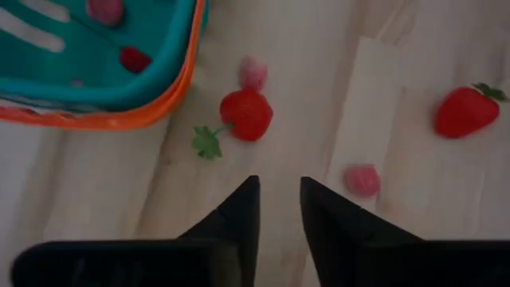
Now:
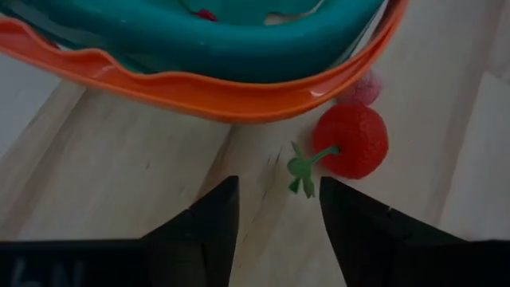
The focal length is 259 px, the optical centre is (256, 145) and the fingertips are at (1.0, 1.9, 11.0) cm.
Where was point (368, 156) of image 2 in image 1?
[254, 125]
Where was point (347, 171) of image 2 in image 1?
[245, 136]
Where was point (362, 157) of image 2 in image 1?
[250, 126]
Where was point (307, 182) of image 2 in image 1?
[216, 149]
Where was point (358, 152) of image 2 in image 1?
[247, 123]
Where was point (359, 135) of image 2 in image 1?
[244, 112]
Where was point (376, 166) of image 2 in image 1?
[265, 129]
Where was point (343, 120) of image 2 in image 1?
[233, 104]
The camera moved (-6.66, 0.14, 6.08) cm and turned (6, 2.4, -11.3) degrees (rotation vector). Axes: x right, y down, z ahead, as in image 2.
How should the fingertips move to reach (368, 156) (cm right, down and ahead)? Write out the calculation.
In image 1: (254, 125)
Lens distortion: small
With the camera's turn undone = (254, 125) rotated by (-6, -2.4, 11.3) degrees = (245, 151)
Disparity in x = 245 − 368 = -123 px
Pixels from centre = 245 − 256 = -11 px
Depth = (focal length × move right − pixels from centre × move ahead) / disparity = (259 × (-6.66) − (-11) × 6.08) / (-123) = (-1724.94 − (-66.88)) / (-123) = -1658.06 / (-123) = 13.5 cm
Right of the camera = (x − centre x) × depth / focal length = (368 − 256) × 13.5 / 259 = 5.8 cm
Down from the camera = (y − centre y) × depth / focal length = (156 − 145) × 13.5 / 259 = 0.6 cm
From the fingertips = (right, down, depth) − fingertips = (5.8, 0.6, 13.5) − (1.0, 1.9, 11.0) = (4.8, -1.3, 2.5) cm
Is that point where the fingertips would close? no
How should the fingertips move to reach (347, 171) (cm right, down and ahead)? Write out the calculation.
In image 1: (245, 136)
Lens distortion: small
With the camera's turn undone = (245, 136) rotated by (-6, -2.4, 11.3) degrees = (233, 160)
Disparity in x = 233 − 347 = -114 px
Pixels from centre = 233 − 256 = -23 px
Depth = (focal length × move right − pixels from centre × move ahead) / disparity = (259 × (-6.66) − (-23) × 6.08) / (-114) = (-1724.94 − (-139.84)) / (-114) = -1585.1 / (-114) = 13.9 cm
Right of the camera = (x − centre x) × depth / focal length = (347 − 256) × 13.9 / 259 = 4.9 cm
Down from the camera = (y − centre y) × depth / focal length = (171 − 145) × 13.9 / 259 = 1.4 cm
From the fingertips = (right, down, depth) − fingertips = (4.9, 1.4, 13.9) − (1.0, 1.9, 11.0) = (3.9, -0.5, 2.9) cm
Is that point where the fingertips would close? no
